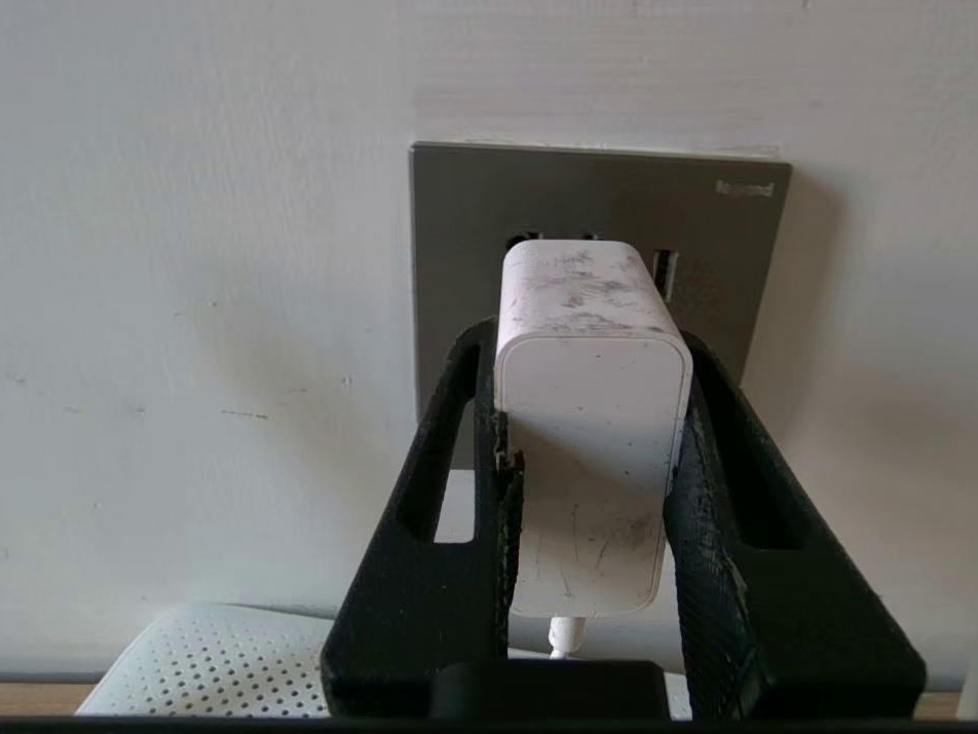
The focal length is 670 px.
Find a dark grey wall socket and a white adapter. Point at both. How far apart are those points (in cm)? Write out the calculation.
Dark grey wall socket: at (598, 198), depth ≈ 16.2 cm
White adapter: at (590, 425), depth ≈ 10.4 cm
Difference across the image ≈ 5.1 cm
Depth difference = 16.2 - 10.4 = 5.8 cm
Distance = √(difference across the image² + depth difference²) = √(5.1² + 5.8²) = 7.7 cm
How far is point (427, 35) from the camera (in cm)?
15.3
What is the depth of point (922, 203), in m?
0.170
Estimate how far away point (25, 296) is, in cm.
18.1
